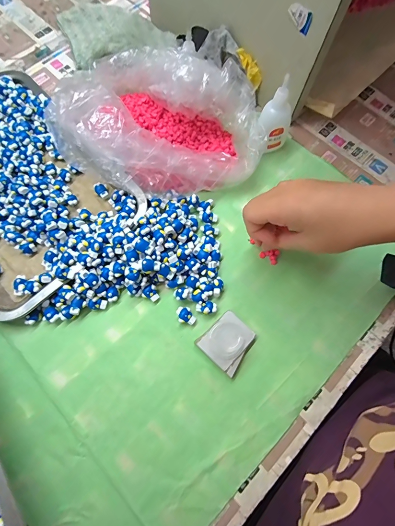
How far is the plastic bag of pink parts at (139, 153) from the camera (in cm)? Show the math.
Edge pixels: (45, 120), (257, 120)
Physical size ≈ 25.0 cm
Size in the image = 257 - 45 = 212 px
Focal length ≈ 280 px
Depth = focal length · physical size / size in the image = 280 · 25.0 / 212 = 33.0 cm
